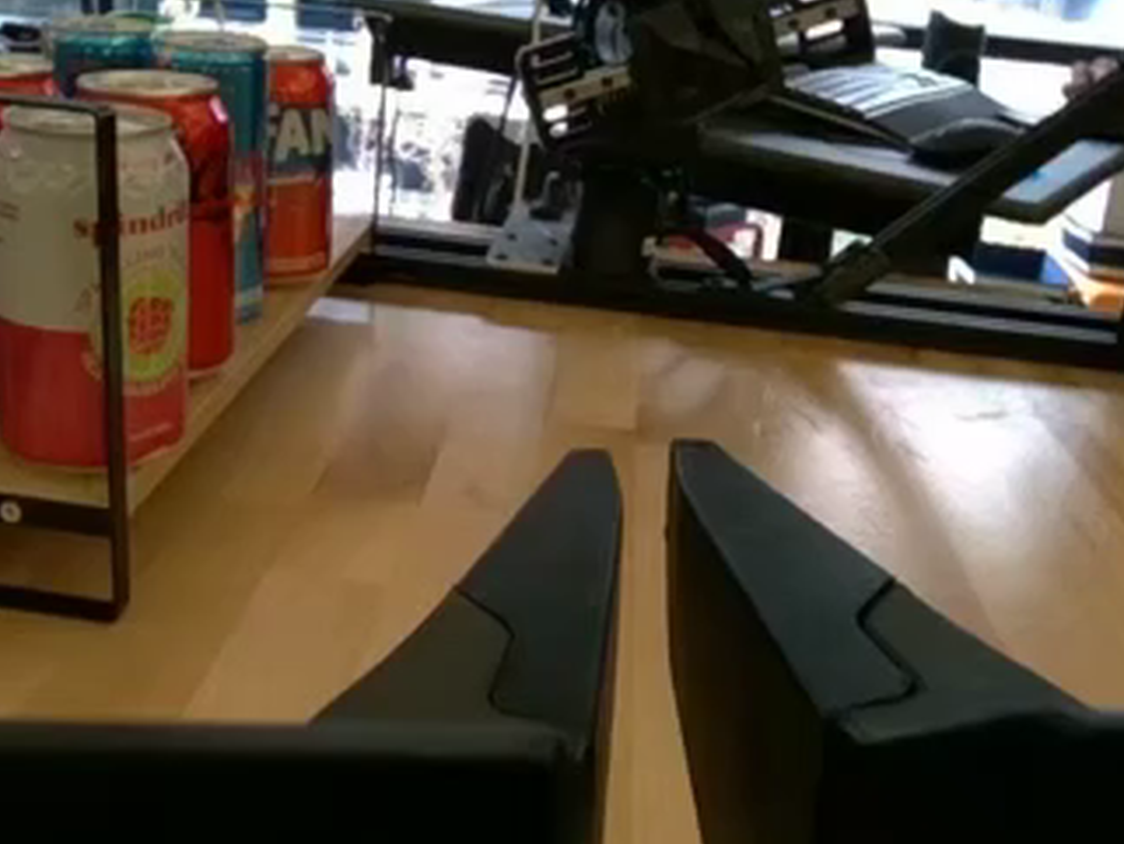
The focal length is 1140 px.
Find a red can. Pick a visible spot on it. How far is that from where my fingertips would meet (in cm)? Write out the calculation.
Where the fingertips would meet: pixel (615, 493), depth ~ 11.0 cm
Red can: pixel (302, 92), depth ~ 57.5 cm
Forward = object depth - fingertip depth = 57.5 - 11.0 = 46.5 cm
Right of the fingertips ~ -11.6 cm
Down from the fingertips ~ -12.2 cm
Straight-line distance = sqrt(forward**2 + right**2 + down**2) = sqrt(46.5**2 + (-11.6)**2 + (-12.2)**2) = 49.5 cm
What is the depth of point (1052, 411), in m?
0.664
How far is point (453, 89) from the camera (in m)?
1.391
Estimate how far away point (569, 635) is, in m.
0.067
